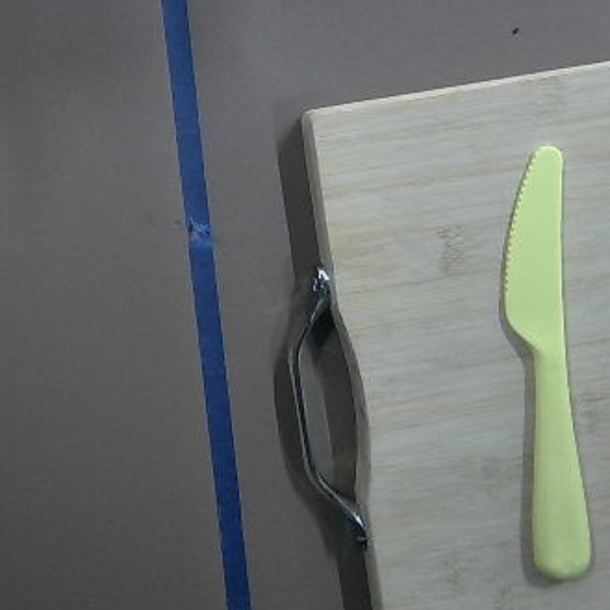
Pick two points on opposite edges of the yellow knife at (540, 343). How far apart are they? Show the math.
Actual size ≈ 16.9 cm
Edges: (528, 164), (558, 579)
Apparent size = √((558 - 528)² + (579 - 164)²) = 416 px
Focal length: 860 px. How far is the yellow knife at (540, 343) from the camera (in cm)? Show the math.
Distance = focal length · actual size / apparent size = 860 · 16.9 / 416 = 34.9 cm
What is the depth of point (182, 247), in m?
0.350
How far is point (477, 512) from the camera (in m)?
0.350
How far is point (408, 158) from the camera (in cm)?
33.9
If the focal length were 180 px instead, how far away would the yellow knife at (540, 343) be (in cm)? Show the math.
Distance = focal length · actual size / apparent size = 180 · 16.9 / 416 = 7.3 cm
